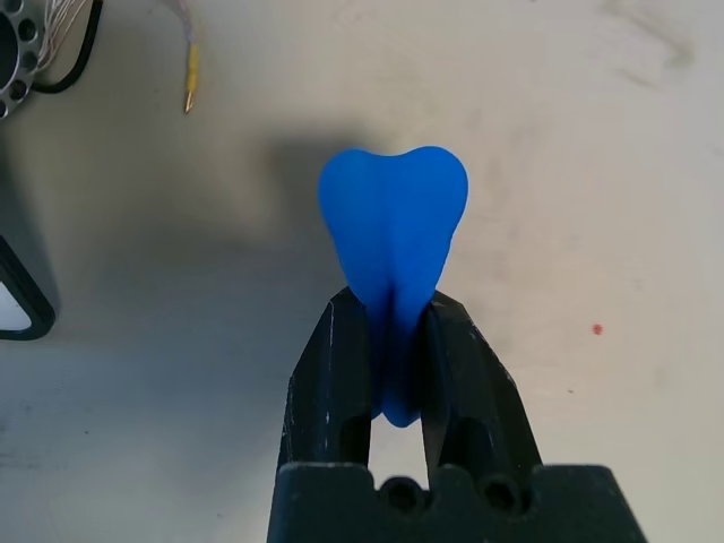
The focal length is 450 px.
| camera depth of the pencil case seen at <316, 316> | not in view |
